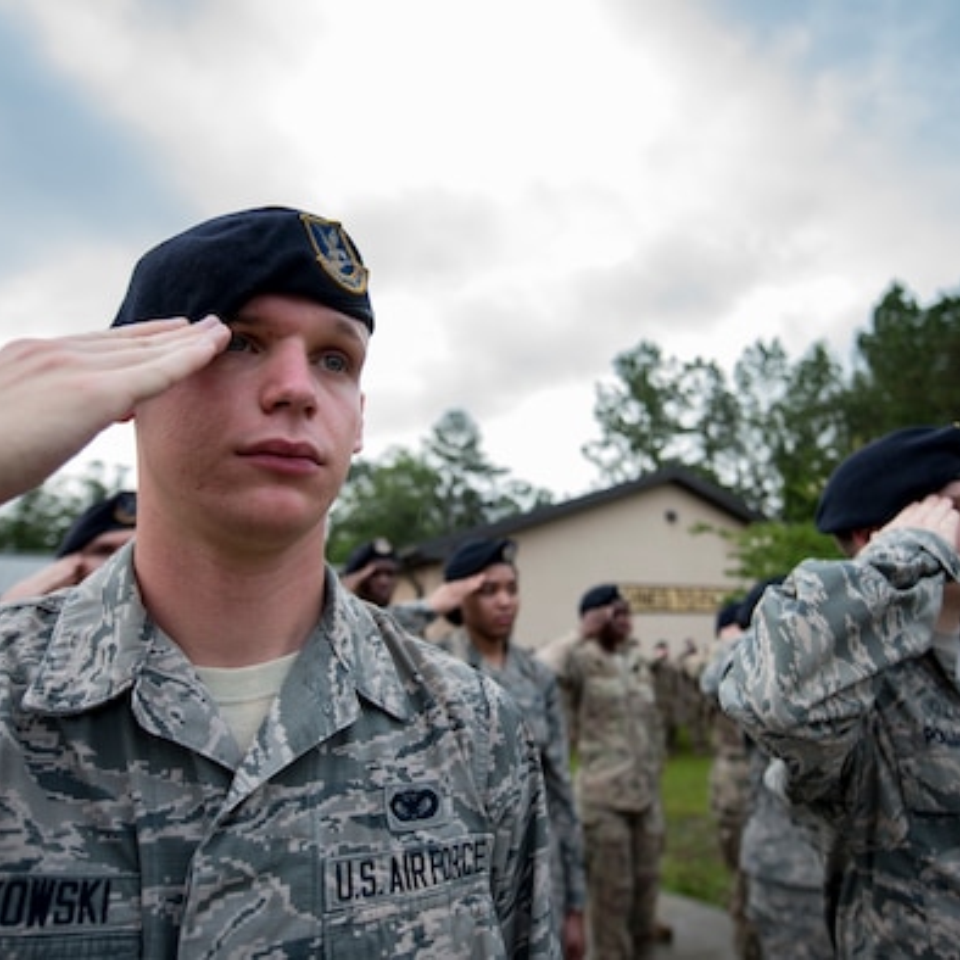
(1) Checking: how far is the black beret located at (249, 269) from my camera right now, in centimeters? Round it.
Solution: around 80 cm
